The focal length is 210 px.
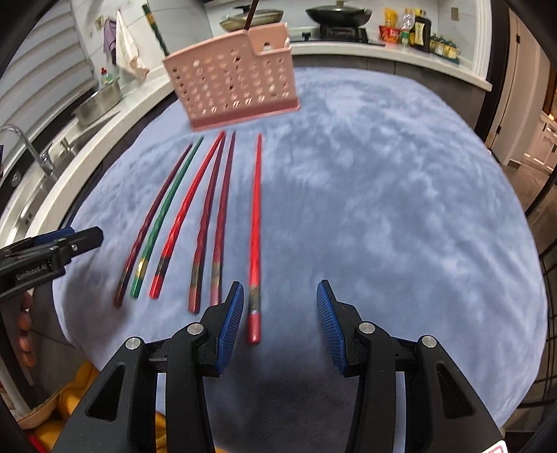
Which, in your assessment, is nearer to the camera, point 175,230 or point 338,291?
point 338,291

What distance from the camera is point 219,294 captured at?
0.150 meters

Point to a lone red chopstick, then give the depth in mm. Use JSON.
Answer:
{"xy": [256, 223], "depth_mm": 179}

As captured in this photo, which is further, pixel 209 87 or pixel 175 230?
pixel 209 87

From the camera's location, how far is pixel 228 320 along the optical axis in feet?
0.289

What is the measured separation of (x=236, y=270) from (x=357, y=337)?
0.109 meters

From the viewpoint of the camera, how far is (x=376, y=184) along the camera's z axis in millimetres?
185

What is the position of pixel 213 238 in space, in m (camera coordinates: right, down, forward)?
(-0.057, 0.004, 0.182)

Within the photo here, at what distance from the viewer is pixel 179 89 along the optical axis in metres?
0.248

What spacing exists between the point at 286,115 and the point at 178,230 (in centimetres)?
21.6

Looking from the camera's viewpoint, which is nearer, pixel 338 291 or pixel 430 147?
pixel 338 291

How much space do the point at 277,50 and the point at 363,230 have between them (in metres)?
0.258

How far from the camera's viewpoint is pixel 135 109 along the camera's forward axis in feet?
1.368

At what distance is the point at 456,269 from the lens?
4.93 inches

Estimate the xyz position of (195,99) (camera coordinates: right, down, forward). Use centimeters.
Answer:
(-13.0, -20.7, 26.6)

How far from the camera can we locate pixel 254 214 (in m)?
0.185

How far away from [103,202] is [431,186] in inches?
17.10

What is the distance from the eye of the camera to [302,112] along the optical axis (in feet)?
0.915
